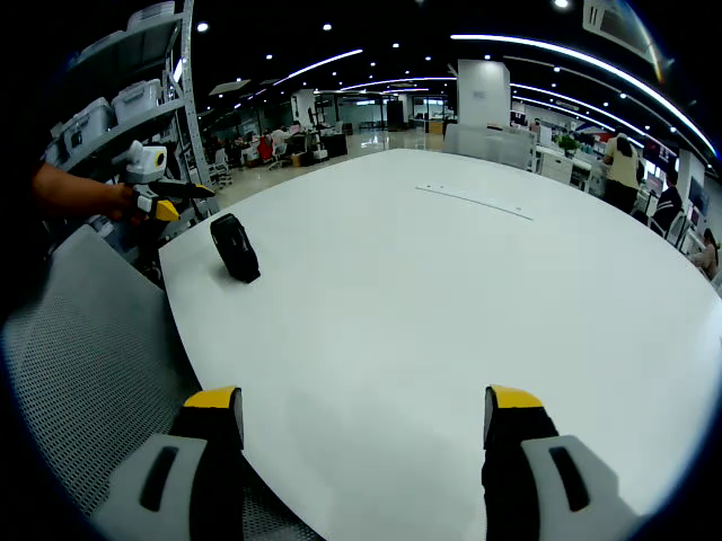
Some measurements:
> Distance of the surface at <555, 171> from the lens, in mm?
~2014 mm
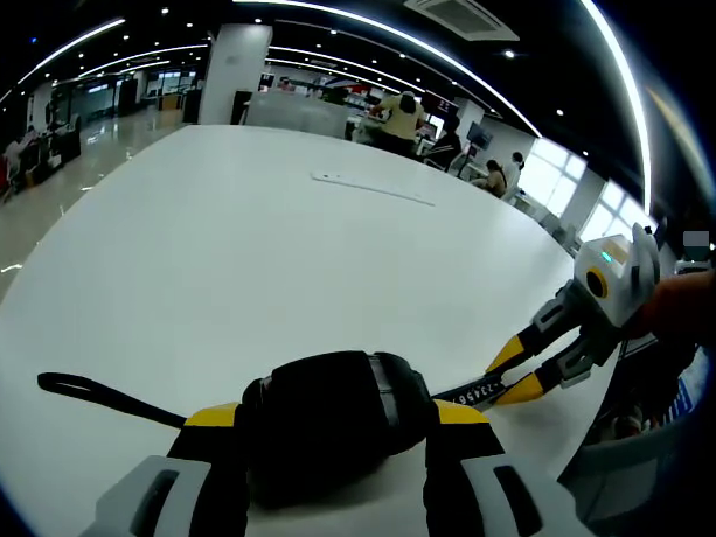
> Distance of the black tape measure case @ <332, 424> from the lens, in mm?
~66 mm
